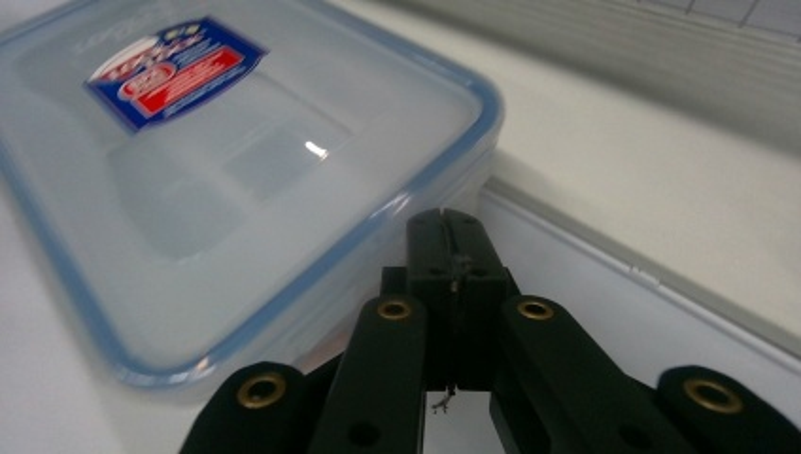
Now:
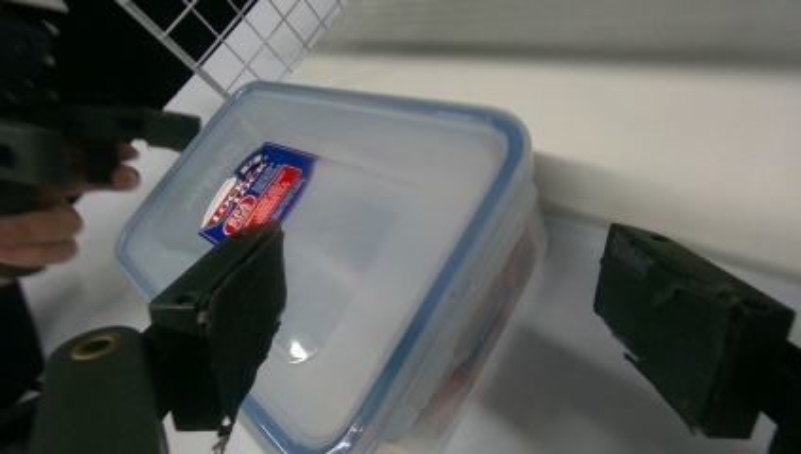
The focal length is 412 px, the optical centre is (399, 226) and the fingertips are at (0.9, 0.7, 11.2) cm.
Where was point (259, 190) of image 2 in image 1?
[184, 61]
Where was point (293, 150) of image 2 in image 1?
[242, 35]
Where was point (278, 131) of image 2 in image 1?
[230, 10]
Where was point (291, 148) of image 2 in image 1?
[240, 32]
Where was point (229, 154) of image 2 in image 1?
[157, 12]
